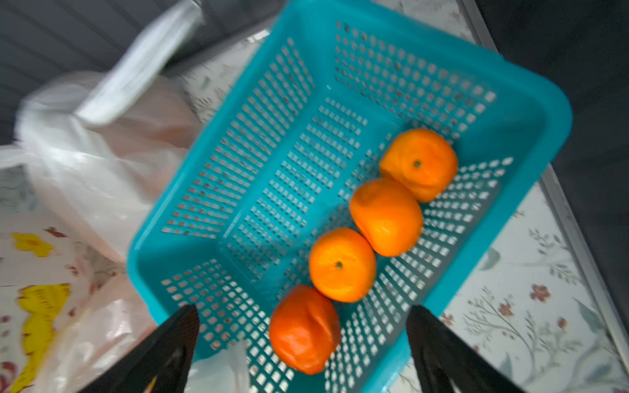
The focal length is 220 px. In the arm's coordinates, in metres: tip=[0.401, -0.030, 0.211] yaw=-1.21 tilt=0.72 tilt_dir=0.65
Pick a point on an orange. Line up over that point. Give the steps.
Orange: at (341, 262)
Where the gripper would land: (339, 277)
Error right in the picture ≈ 0.003 m
Error up in the picture ≈ 0.013 m
Picture right, in the arm's axes = (cos(yaw), sin(yaw)) = (cos(-1.21), sin(-1.21)) = (0.353, -0.936)
Picture up, in the arm's axes = (-sin(yaw), cos(yaw)) = (0.936, 0.353)
Move = error right * picture right + error up * picture up = 0.003 * (0.353, -0.936) + 0.013 * (0.936, 0.353) = (0.013, 0.002) m
New position = tip + move = (0.401, -0.030) + (0.013, 0.002) = (0.414, -0.028) m
Length of the move = sqrt(0.013^2 + 0.002^2) = 0.013 m
Lined up already (within 0.02 m)? 0.013 < 0.02, so yes
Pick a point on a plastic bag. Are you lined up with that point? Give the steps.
Plastic bag: at (108, 130)
Where the gripper would land: (339, 277)
Error right in the picture ≈ -0.226 m
Error up in the picture ≈ 0.137 m
Picture right, in the arm's axes = (cos(yaw), sin(yaw)) = (cos(-1.21), sin(-1.21)) = (0.353, -0.936)
Picture up, in the arm's axes = (-sin(yaw), cos(yaw)) = (0.936, 0.353)
Move = error right * picture right + error up * picture up = -0.226 * (0.353, -0.936) + 0.137 * (0.936, 0.353) = (0.048, 0.260) m
New position = tip + move = (0.401, -0.030) + (0.048, 0.260) = (0.449, 0.230) m
Length of the move = sqrt(0.048^2 + 0.260^2) = 0.264 m
Lined up (within 0.02 m)? 0.264 >= 0.02, so no
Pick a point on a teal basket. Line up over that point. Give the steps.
Teal basket: at (352, 75)
Where the gripper would land: (339, 277)
Error right in the picture ≈ 0.022 m
Error up in the picture ≈ 0.218 m
Picture right, in the arm's axes = (cos(yaw), sin(yaw)) = (cos(-1.21), sin(-1.21)) = (0.353, -0.936)
Picture up, in the arm's axes = (-sin(yaw), cos(yaw)) = (0.936, 0.353)
Move = error right * picture right + error up * picture up = 0.022 * (0.353, -0.936) + 0.218 * (0.936, 0.353) = (0.212, 0.056) m
New position = tip + move = (0.401, -0.030) + (0.212, 0.056) = (0.613, 0.026) m
Length of the move = sqrt(0.212^2 + 0.056^2) = 0.219 m
Lined up already (within 0.02 m)? 0.219 >= 0.02, so no
